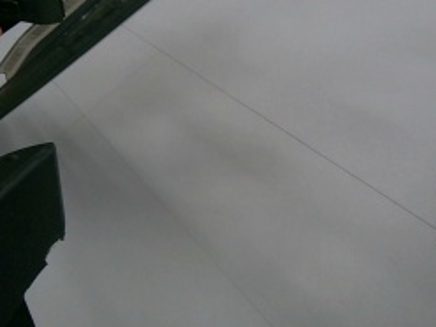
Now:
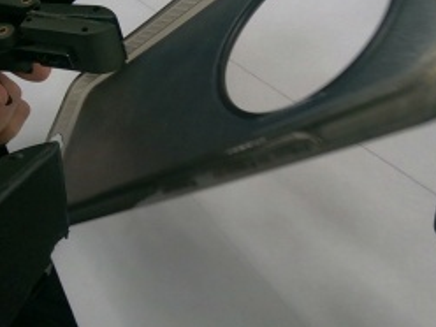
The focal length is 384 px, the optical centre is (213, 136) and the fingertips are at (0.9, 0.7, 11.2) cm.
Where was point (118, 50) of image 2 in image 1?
[58, 5]
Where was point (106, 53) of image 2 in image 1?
[48, 6]
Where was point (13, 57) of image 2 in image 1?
out of view
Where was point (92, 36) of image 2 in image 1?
out of view
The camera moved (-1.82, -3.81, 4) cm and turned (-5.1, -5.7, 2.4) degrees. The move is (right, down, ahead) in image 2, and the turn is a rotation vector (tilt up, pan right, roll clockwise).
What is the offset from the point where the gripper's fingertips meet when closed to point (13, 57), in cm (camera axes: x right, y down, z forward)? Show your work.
Same point in image 1: out of view, so can't triangulate
Depth by eye ≈ 16.3 cm
Right of the camera = (x − centre x) × depth / focal length = (13 − 213) × 16.3 / 384 = -8.5 cm
Down from the camera = (y − centre y) × depth / focal length = (57 − 136) × 16.3 / 384 = -3.4 cm
From the fingertips = (right, down, depth) − fingertips = (-8.5, -3.4, 16.3) − (0.9, 0.7, 11.2) = (-9.4, -4.1, 5.1) cm
Between the fingers? no
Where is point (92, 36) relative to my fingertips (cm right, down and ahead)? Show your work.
Same point in image 1: out of view, so can't triangulate
Depth by eye ≈ 15.2 cm
Right of the camera = (x − centre x) × depth / focal length = (92 − 213) × 15.2 / 384 = -4.8 cm
Down from the camera = (y − centre y) × depth / focal length = (36 − 136) × 15.2 / 384 = -4.0 cm
From the fingertips = (right, down, depth) − fingertips = (-4.8, -4.0, 15.2) − (0.9, 0.7, 11.2) = (-5.7, -4.7, 4.0) cm
Between the fingers? no
